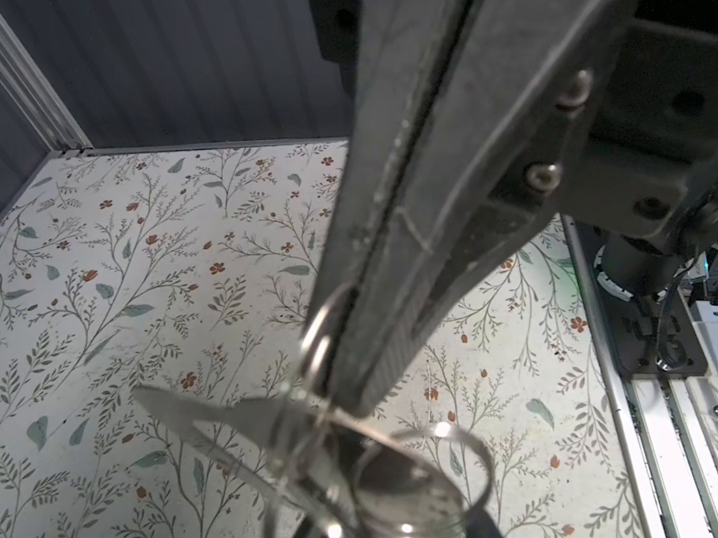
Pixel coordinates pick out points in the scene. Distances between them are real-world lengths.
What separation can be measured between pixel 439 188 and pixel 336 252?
0.017 m

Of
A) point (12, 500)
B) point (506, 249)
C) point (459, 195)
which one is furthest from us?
point (12, 500)

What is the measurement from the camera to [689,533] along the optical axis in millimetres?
280

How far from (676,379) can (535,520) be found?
166 mm

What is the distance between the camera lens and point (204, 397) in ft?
1.328

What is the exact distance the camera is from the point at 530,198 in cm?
9.9

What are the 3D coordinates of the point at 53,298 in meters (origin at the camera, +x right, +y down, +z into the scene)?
(-0.335, 0.032, 0.512)

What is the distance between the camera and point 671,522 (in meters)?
0.287

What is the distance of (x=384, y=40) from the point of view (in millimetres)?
69

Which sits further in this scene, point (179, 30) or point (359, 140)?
point (179, 30)

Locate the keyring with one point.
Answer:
(314,336)

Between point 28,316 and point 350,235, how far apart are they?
563 mm

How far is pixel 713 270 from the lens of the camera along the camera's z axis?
1.301 ft

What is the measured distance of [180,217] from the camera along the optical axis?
56.5cm

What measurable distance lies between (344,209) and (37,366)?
511 mm

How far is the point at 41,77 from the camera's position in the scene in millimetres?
684

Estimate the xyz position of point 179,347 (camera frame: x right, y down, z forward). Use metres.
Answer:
(-0.174, 0.073, 0.444)

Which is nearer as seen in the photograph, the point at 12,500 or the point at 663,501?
the point at 663,501
